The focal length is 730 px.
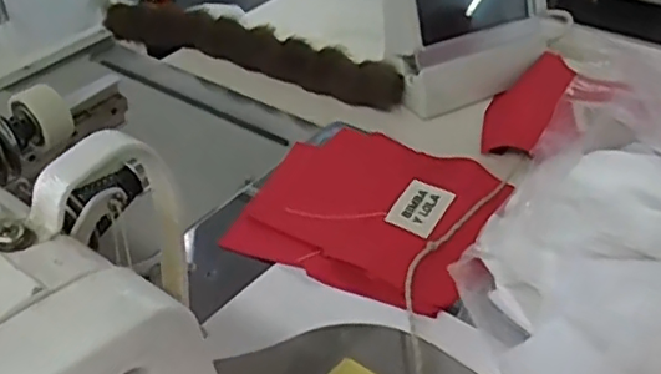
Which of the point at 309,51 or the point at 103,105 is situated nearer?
the point at 103,105

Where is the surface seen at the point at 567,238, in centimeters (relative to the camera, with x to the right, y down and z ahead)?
(15.0, 3.3, 47.2)

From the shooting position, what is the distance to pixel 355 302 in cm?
47.9

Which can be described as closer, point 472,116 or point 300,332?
point 300,332

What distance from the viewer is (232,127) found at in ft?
2.137

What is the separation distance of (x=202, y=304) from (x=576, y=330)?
0.785 ft

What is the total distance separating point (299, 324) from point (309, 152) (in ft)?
0.590

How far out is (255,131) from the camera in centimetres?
65.4

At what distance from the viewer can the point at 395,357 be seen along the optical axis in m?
0.447

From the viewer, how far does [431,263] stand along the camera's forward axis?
19.67 inches

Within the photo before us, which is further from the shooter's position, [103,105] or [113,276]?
[103,105]

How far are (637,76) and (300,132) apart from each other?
0.349 meters

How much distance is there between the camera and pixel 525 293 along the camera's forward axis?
1.509ft

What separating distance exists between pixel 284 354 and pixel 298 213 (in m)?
0.131

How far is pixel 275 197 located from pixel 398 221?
0.319 feet

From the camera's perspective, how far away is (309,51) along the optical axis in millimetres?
717

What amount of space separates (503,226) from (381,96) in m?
0.240

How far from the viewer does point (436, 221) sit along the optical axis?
0.525 meters

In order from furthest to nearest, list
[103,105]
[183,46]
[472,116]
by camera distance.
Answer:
1. [183,46]
2. [472,116]
3. [103,105]

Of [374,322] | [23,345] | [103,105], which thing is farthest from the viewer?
[103,105]

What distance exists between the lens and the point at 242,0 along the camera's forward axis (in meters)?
2.679

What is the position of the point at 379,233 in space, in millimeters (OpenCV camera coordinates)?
(35, 33, 524)

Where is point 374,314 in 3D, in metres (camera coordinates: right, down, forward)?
(0.028, 0.082, 0.470)
